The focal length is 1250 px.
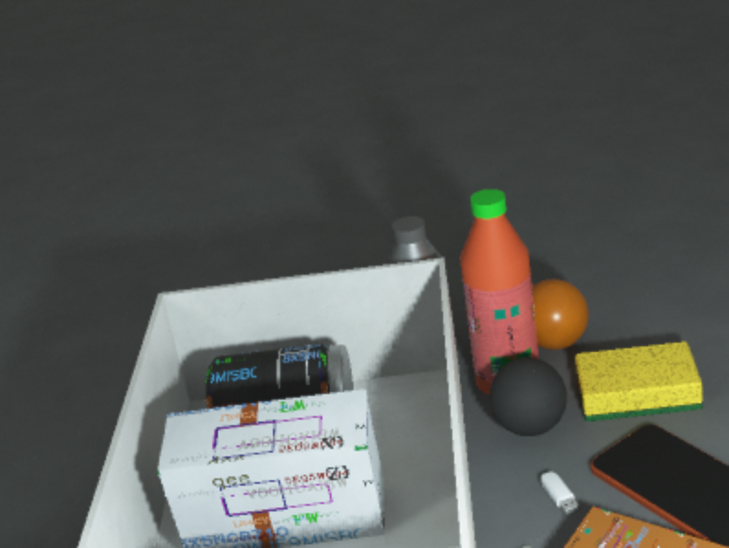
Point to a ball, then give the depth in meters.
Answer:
(528,396), 1.044 meters

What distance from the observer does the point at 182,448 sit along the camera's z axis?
96.9 cm

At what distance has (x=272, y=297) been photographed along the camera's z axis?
114.9cm

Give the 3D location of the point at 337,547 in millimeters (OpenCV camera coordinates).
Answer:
(-20, 212, 1001)

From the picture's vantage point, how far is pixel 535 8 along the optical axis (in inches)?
81.21

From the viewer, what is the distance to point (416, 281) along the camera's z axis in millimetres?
1138

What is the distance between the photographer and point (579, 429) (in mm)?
1081

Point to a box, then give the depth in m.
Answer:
(273,473), 0.959 m

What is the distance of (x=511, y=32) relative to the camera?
1.977 m

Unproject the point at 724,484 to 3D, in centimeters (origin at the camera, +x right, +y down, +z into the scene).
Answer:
(28.4, 16.6, 98.0)

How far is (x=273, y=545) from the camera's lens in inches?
39.71

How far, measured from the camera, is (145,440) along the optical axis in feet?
3.416

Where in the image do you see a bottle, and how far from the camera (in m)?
[497,290], 1.082 m
